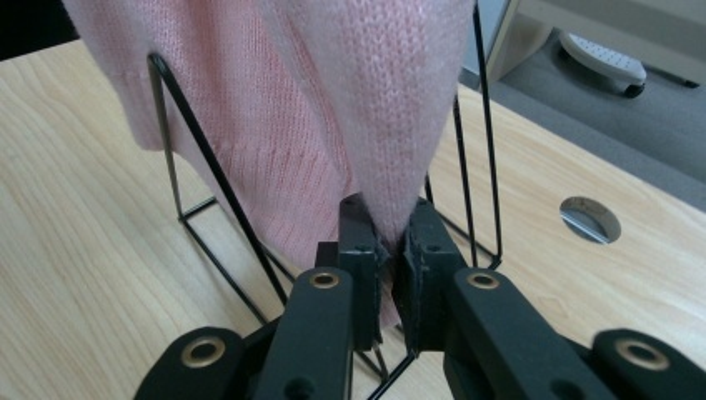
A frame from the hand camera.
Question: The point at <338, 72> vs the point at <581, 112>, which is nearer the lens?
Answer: point at <338, 72>

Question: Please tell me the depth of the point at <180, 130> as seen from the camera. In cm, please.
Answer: 14.4

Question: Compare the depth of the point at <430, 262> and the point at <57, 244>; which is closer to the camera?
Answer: point at <430, 262>

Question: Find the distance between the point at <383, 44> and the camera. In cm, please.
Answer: 6.6

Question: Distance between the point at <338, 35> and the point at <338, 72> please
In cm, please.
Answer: 0.7

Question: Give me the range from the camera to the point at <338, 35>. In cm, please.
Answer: 6.7

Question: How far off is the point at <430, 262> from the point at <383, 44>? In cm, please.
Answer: 4.5

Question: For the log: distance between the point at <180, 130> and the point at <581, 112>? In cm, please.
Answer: 162.1

